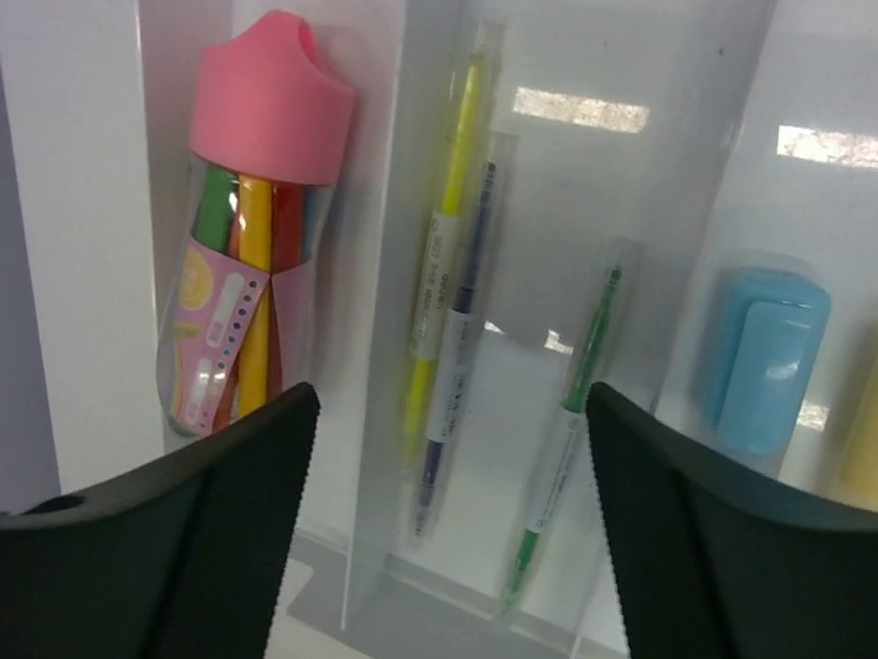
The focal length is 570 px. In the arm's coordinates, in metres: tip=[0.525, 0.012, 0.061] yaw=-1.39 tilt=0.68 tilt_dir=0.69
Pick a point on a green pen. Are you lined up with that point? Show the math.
Green pen: pixel (564, 440)
Going straight down, the gripper lands at: (499, 369)
Offset right in the picture ≈ 0.023 m
Offset up in the picture ≈ -0.021 m
Picture right, in the arm's axes = (cos(yaw), sin(yaw)) = (cos(-1.39), sin(-1.39)) = (0.180, -0.984)
Picture up, in the arm's axes = (-sin(yaw), cos(yaw)) = (0.984, 0.180)
Move = offset right × picture right + offset up × picture up = 0.023 × (0.180, -0.984) + (-0.021) × (0.984, 0.180) = (-0.017, -0.026) m
Goal = tip + move = (0.525, 0.012) + (-0.017, -0.026) = (0.508, -0.014) m
Length of the move = √((-0.017)² + (-0.026)²) = 0.031 m
Lined up (within 0.02 m)? 0.031 ≥ 0.02, so no
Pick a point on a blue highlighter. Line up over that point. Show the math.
Blue highlighter: pixel (776, 311)
Going straight down, the gripper lands at: (499, 369)
Offset right in the picture ≈ 0.077 m
Offset up in the picture ≈ 0.031 m
Picture right, in the arm's axes = (cos(yaw), sin(yaw)) = (cos(-1.39), sin(-1.39)) = (0.180, -0.984)
Picture up, in the arm's axes = (-sin(yaw), cos(yaw)) = (0.984, 0.180)
Move = offset right × picture right + offset up × picture up = 0.077 × (0.180, -0.984) + 0.031 × (0.984, 0.180) = (0.044, -0.070) m
Goal = tip + move = (0.525, 0.012) + (0.044, -0.070) = (0.569, -0.058) m
Length of the move = √(0.044² + (-0.070)²) = 0.083 m
Lined up to begin with (within 0.02 m)? 0.083 ≥ 0.02, so no
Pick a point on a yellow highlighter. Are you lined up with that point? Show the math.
Yellow highlighter: pixel (255, 194)
Going straight down, the gripper lands at: (499, 369)
Offset right in the picture ≈ -0.058 m
Offset up in the picture ≈ 0.056 m
Picture right, in the arm's axes = (cos(yaw), sin(yaw)) = (cos(-1.39), sin(-1.39)) = (0.180, -0.984)
Picture up, in the arm's axes = (-sin(yaw), cos(yaw)) = (0.984, 0.180)
Move = offset right × picture right + offset up × picture up = -0.058 × (0.180, -0.984) + 0.056 × (0.984, 0.180) = (0.045, 0.067) m
Goal = tip + move = (0.525, 0.012) + (0.045, 0.067) = (0.570, 0.079) m
Length of the move = √(0.045² + 0.067²) = 0.081 m
Lined up (within 0.02 m)? 0.081 ≥ 0.02, so no
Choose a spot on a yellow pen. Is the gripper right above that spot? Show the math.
Yellow pen: pixel (444, 226)
Going straight down, the gripper lands at: (499, 369)
Offset right in the picture ≈ -0.016 m
Offset up in the picture ≈ 0.047 m
Picture right, in the arm's axes = (cos(yaw), sin(yaw)) = (cos(-1.39), sin(-1.39)) = (0.180, -0.984)
Picture up, in the arm's axes = (-sin(yaw), cos(yaw)) = (0.984, 0.180)
Move = offset right × picture right + offset up × picture up = -0.016 × (0.180, -0.984) + 0.047 × (0.984, 0.180) = (0.043, 0.024) m
Goal = tip + move = (0.525, 0.012) + (0.043, 0.024) = (0.568, 0.036) m
Length of the move = √(0.043² + 0.024²) = 0.049 m
Lined up (within 0.02 m)? 0.049 ≥ 0.02, so no
